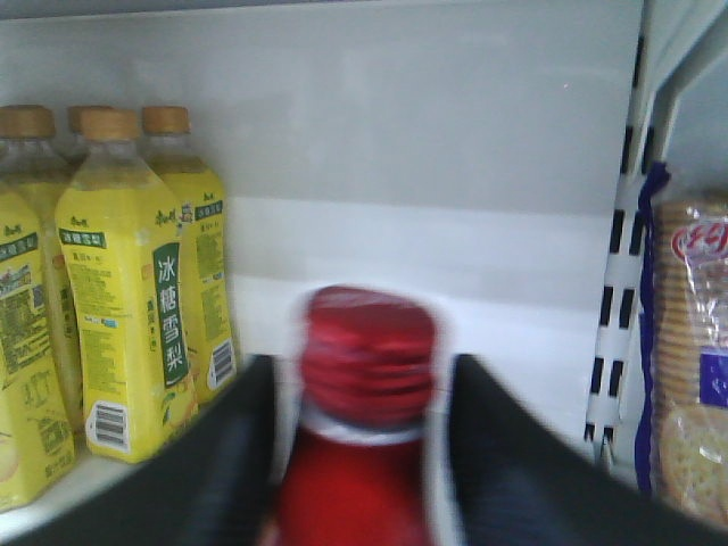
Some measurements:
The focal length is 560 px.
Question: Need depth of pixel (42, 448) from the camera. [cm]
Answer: About 32.8 cm.

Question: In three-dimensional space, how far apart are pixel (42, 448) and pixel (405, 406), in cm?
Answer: Somewhere around 31.0 cm.

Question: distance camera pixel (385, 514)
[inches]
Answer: I'd say 4.0 in.

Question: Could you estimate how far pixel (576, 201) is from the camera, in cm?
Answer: I'd estimate 36.3 cm.

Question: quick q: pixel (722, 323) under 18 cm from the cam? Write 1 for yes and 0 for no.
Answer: 0

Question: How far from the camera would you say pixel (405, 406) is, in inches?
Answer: I'd estimate 4.0 in.

